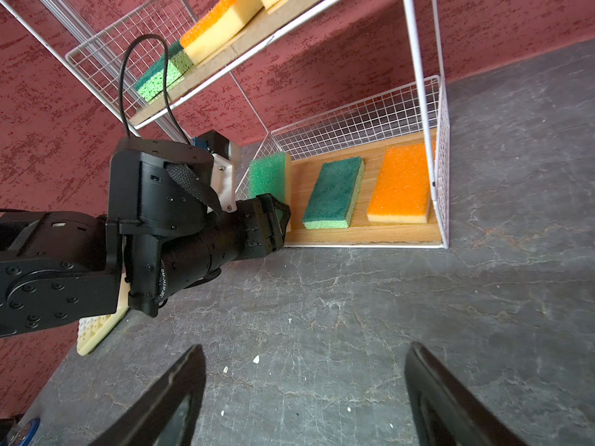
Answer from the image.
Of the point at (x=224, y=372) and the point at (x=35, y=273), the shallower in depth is the point at (x=35, y=273).
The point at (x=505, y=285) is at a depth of 22.8 centimeters.
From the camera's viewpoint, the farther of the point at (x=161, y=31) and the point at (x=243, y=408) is the point at (x=161, y=31).
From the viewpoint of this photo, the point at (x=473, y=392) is 20.0 centimeters away.
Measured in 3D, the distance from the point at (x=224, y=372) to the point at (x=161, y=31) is 67.0 centimeters.
